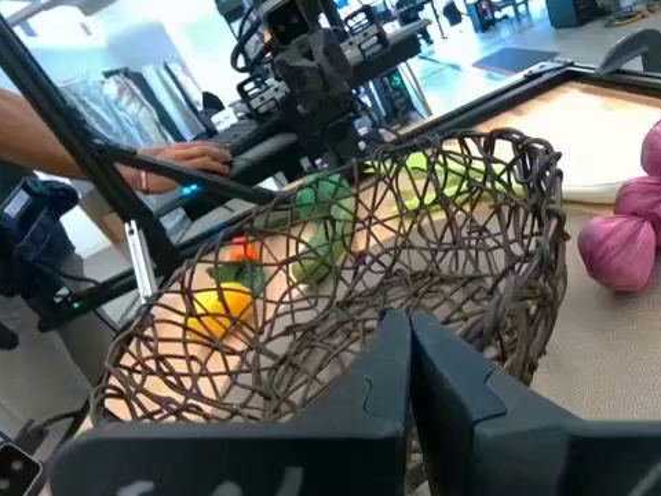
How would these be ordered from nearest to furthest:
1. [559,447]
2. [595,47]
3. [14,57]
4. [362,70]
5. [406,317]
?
[559,447] → [406,317] → [14,57] → [362,70] → [595,47]

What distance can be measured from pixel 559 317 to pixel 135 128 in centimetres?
553.9

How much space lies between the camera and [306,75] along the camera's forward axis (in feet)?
1.709

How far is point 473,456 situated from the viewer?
0.195 ft

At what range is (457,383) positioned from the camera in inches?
2.65

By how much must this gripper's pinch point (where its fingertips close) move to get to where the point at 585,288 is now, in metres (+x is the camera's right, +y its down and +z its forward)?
(0.156, 0.008, 0.185)

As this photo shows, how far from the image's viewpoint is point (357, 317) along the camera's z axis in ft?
1.268

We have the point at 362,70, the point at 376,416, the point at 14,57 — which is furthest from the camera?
the point at 362,70

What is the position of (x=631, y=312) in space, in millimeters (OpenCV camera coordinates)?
(186, 40, 258)

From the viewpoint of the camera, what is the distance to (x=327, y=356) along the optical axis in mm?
366

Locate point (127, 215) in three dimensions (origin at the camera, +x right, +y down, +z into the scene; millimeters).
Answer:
(-326, -52, 753)

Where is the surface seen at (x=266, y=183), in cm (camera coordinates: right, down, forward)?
(-14.6, -14.9, 106.1)

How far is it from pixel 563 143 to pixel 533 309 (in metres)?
0.417

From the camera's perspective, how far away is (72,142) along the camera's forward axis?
2.276 feet

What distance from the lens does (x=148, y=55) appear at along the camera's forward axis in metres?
4.523

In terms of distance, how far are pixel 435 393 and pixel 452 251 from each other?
1.123 feet

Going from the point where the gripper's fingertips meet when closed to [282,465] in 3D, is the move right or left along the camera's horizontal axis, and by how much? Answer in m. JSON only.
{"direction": "left", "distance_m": 0.024}

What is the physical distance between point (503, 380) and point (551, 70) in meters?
0.787

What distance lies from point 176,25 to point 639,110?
14.637 feet

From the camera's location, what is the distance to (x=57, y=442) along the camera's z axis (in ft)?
1.567

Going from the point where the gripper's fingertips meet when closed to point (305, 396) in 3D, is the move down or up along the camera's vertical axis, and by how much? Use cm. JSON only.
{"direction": "down", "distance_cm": 9.2}

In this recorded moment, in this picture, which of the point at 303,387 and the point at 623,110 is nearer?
the point at 303,387

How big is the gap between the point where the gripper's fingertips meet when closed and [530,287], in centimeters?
7.2

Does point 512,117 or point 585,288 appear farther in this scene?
point 512,117

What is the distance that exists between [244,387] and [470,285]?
0.197 metres

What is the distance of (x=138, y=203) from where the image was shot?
75.4 cm

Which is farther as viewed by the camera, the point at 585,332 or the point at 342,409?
the point at 585,332
